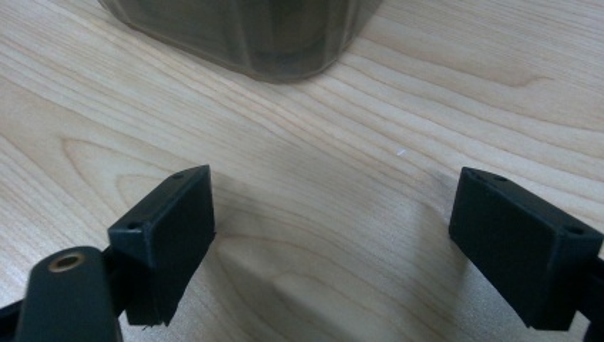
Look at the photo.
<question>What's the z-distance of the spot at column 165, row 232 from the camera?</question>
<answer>About 6.4 centimeters</answer>
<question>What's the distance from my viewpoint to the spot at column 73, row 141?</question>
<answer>About 11.9 centimeters</answer>
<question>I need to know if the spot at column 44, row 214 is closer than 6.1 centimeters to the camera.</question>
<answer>No</answer>
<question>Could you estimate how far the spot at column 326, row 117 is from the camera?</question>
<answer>About 12.3 centimeters</answer>
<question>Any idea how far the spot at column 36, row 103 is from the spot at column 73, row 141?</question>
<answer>About 3.0 centimeters</answer>
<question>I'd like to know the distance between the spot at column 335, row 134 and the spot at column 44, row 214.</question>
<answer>About 10.6 centimeters</answer>
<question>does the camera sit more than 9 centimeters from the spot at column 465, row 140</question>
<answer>Yes</answer>
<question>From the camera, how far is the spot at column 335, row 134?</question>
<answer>About 12.0 centimeters</answer>
